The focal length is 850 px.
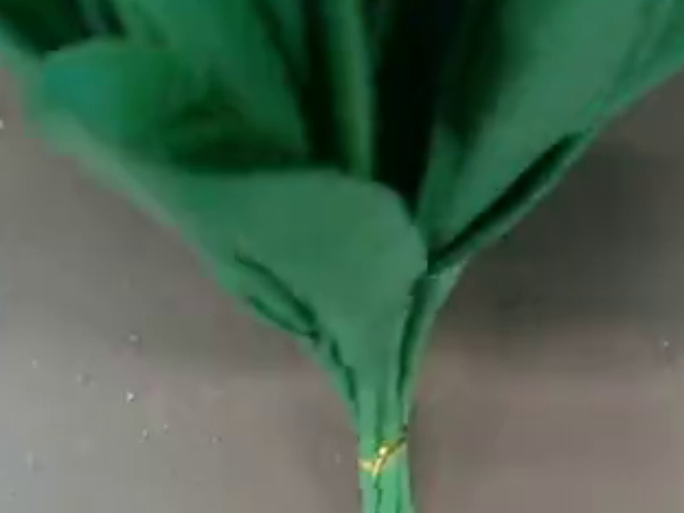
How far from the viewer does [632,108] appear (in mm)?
171

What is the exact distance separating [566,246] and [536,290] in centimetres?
1.5

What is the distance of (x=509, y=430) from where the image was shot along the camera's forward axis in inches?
9.62

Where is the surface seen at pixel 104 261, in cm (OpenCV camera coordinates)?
(-5.9, 0.2, 22.2)

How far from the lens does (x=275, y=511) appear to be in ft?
0.95

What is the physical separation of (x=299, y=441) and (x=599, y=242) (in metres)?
0.12

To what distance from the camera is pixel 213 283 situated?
0.22 meters

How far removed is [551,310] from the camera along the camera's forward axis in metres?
0.21

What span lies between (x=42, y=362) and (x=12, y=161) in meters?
0.07

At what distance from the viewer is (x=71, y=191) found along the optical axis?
0.21m

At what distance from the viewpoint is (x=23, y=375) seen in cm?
25.6

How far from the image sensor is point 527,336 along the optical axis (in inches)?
8.58

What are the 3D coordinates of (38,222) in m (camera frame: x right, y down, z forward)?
(-0.073, -0.008, 0.216)

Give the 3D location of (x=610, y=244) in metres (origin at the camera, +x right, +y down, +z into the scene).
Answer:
(0.063, -0.003, 0.195)

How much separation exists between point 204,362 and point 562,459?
0.11 m

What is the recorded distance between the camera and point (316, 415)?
25.1 cm
